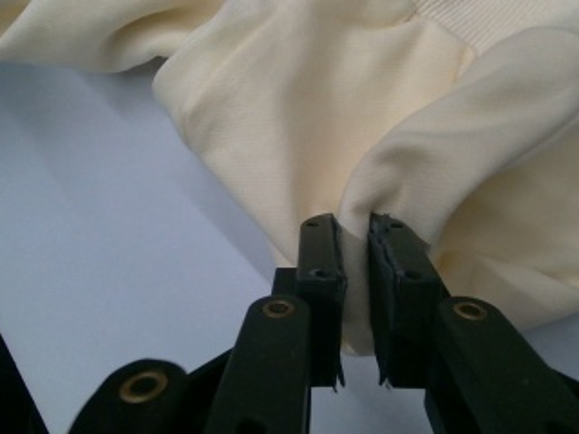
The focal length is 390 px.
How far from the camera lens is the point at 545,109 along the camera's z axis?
0.092 meters

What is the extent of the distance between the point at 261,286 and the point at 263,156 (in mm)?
51

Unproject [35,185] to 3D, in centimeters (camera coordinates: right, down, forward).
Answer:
(-13.2, -1.6, 21.0)

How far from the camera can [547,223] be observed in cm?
9.8

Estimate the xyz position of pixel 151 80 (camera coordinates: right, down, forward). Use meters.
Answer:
(-0.071, -0.070, 0.205)

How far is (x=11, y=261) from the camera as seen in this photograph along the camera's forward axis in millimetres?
198

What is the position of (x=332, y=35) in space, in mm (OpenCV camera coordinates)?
(15, -62, 133)

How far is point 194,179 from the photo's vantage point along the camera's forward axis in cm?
17.4

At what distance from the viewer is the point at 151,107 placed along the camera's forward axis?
0.651 feet

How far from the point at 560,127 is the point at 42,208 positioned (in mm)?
220

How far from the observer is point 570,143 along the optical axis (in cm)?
9.9

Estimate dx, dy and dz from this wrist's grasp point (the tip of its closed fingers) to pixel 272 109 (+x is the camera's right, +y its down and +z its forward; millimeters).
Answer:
(-20, -42, 10)

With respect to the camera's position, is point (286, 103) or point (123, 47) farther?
point (123, 47)

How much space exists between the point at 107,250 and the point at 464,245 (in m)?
0.148

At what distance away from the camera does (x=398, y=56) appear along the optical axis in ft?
0.431

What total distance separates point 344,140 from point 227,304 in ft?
0.245

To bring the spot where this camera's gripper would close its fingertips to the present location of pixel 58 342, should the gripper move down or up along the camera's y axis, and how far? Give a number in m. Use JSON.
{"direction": "down", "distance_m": 0.045}

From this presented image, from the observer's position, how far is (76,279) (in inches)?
7.05

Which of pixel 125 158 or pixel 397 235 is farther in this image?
pixel 125 158

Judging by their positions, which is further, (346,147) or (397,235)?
(346,147)

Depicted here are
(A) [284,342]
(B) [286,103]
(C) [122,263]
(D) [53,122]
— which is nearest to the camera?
(A) [284,342]

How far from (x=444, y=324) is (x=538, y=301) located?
45 mm

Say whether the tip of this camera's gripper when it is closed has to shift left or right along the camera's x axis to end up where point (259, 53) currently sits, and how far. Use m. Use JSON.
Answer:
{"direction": "left", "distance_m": 0.024}

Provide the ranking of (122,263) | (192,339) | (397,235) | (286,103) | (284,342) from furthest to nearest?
(122,263)
(192,339)
(286,103)
(397,235)
(284,342)

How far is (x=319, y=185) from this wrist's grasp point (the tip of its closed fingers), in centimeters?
2.2

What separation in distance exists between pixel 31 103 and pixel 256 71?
7.08 inches

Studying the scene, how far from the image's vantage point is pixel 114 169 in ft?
0.633
